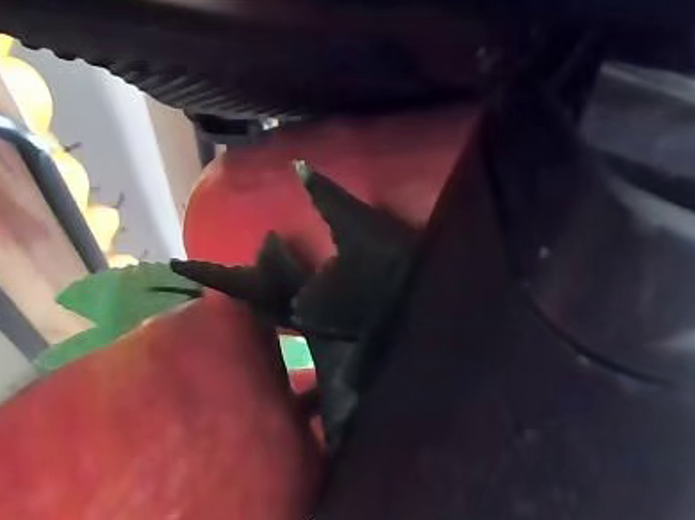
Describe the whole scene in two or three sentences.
Large, dark parts, one with a ridged edge, cover the top and right of the view. Between and beside them are smooth, rounded red objects with pointed green leaf shapes. At the left, the brighter background has a row of rounded yellow shapes and some pale and brownish surfaces.

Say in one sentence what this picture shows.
A close-up of rounded red objects, possibly artificial fruit, with dark green and bright green leaf shapes, partly blocked by dark gripper parts.

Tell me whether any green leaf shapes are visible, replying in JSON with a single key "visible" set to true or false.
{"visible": true}

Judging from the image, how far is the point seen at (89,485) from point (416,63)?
5.6 centimetres

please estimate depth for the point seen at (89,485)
5.7 centimetres

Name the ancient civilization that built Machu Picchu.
The Inca

